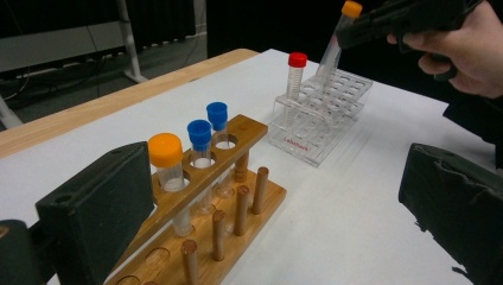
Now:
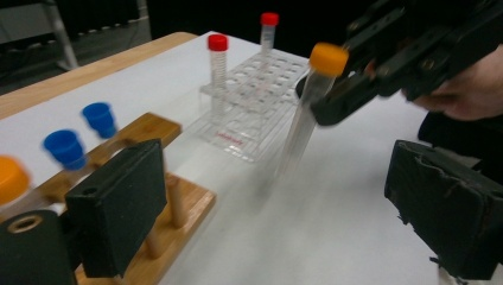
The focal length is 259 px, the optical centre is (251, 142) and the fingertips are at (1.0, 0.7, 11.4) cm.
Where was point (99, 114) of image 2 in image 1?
[218, 111]
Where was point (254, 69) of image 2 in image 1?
[320, 84]
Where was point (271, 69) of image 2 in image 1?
[335, 85]
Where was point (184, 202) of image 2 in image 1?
[264, 191]
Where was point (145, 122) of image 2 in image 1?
[239, 122]
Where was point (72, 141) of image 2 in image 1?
[208, 128]
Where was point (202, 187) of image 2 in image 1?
[274, 182]
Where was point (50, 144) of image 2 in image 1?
[193, 128]
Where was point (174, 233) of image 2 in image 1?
[254, 217]
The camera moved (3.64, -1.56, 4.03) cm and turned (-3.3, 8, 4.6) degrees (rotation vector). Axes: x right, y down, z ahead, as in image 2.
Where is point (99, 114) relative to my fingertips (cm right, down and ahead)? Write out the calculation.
Match in image 1: (218, 111)
Lens distortion: small
Without the rotation = (218, 111) rotated by (3.3, -8, -4.6) degrees = (177, 99)
Disparity in x = 177 - 99 = 78 px
Pixels from centre = 177 - 251 = -74 px
Depth = (focal length · move right - pixels from centre · move ahead) / disparity = (259 · 3.64 - (-74) · 4.03) / 78 = (942.76 - (-298.22)) / 78 = 1240.98 / 78 = 15.9 cm
Right of the camera ≈ -9.5 cm
Down from the camera ≈ -1.8 cm
Offset = (right, down, depth) - fingertips = (-9.5, -1.8, 15.9) - (1.0, 0.7, 11.4) = (-10.5, -2.5, 4.5) cm
Between the fingers? no
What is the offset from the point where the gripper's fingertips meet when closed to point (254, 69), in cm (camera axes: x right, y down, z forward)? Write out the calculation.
Match in image 1: (320, 84)
Lens distortion: small
Without the rotation = (320, 84) rotated by (3.3, -8, -4.6) degrees = (278, 66)
Disparity in x = 278 - 254 = 24 px
Pixels from centre = 278 - 251 = 27 px
Depth = (focal length · move right - pixels from centre · move ahead) / disparity = (259 · 3.64 - 27 · 4.03) / 24 = (942.76 - 108.81) / 24 = 833.95 / 24 = 34.7 cm
Right of the camera = (x - centre x) · depth / focal length = (254 - 251) · 34.7 / 259 = 0.4 cm
Down from the camera = (y - centre y) · depth / focal length = (69 - 142) · 34.7 / 259 = -9.8 cm
Offset = (right, down, depth) - fingertips = (0.4, -9.8, 34.7) - (1.0, 0.7, 11.4) = (-0.6, -10.5, 23.3) cm
Between the fingers? no
